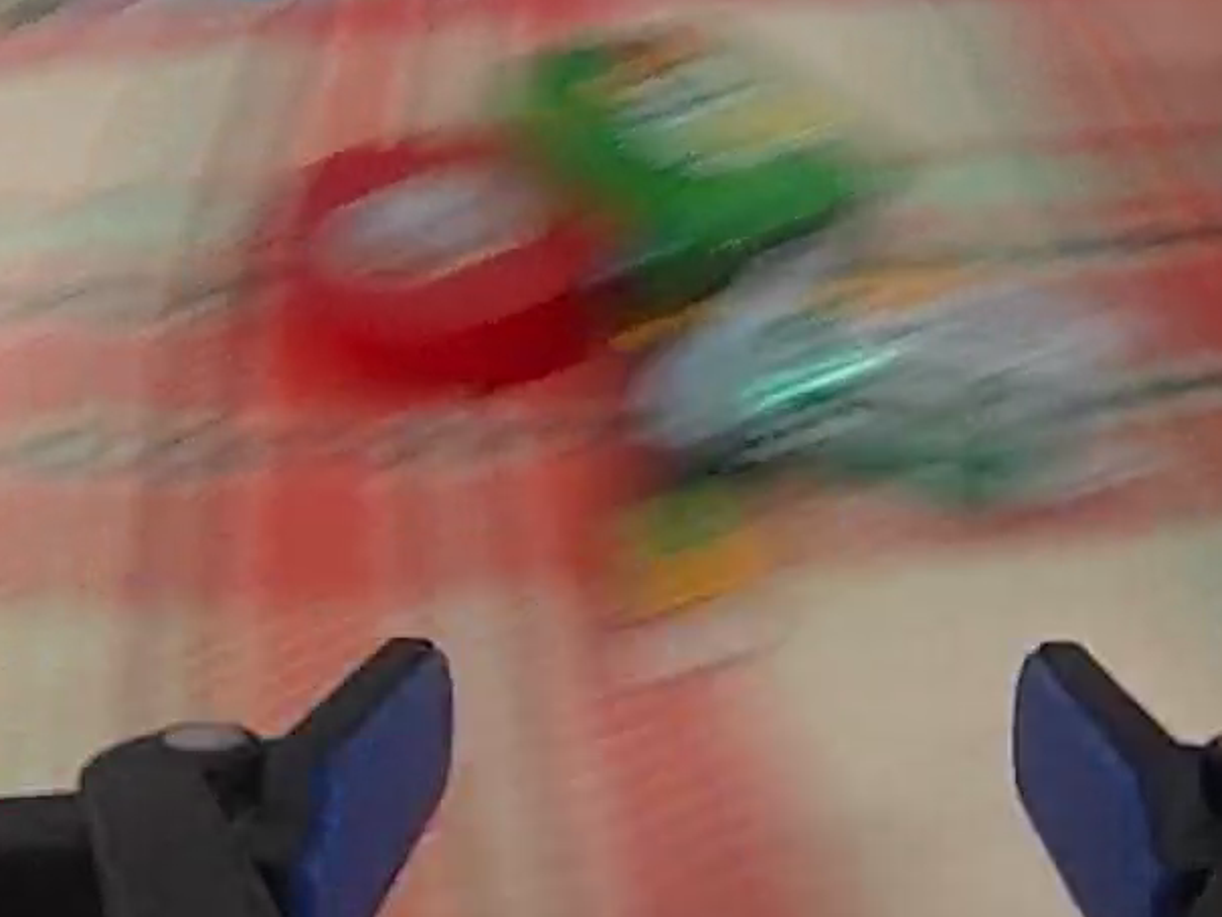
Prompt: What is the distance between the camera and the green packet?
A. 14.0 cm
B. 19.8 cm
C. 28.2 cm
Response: C. 28.2 cm

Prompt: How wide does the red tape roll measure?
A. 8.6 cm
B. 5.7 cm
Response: B. 5.7 cm

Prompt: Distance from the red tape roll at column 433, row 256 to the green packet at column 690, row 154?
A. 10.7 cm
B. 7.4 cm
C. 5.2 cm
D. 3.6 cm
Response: C. 5.2 cm

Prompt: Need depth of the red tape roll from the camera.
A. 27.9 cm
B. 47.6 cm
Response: A. 27.9 cm

